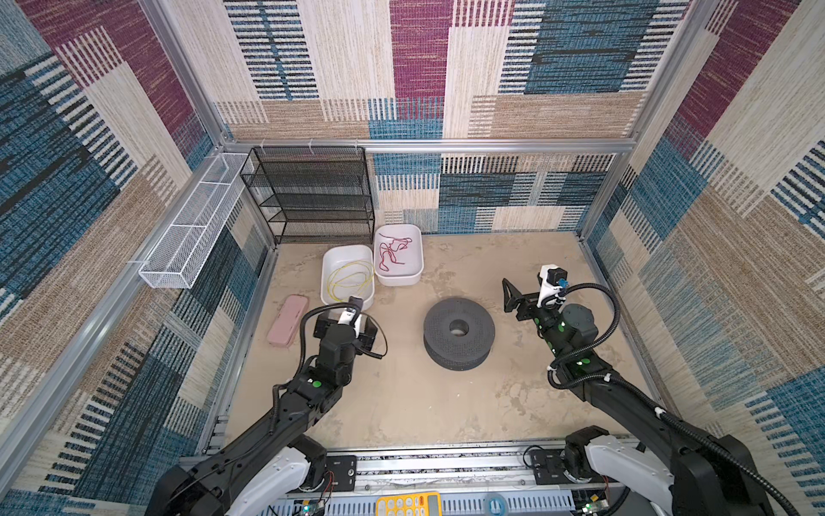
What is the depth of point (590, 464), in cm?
63.7
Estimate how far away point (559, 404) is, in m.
0.844
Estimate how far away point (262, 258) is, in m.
1.214
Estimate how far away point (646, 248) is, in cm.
95.2
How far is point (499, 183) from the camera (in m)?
1.124
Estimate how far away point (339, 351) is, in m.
0.602
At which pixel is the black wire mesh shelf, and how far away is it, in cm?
(306, 195), 112.2 cm
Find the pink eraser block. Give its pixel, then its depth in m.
(292, 311), 0.997 m
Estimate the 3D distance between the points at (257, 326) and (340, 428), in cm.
41.7
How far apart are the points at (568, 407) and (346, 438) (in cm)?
56.4
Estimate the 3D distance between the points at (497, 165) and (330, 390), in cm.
84.4
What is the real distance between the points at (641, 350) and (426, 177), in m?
0.853
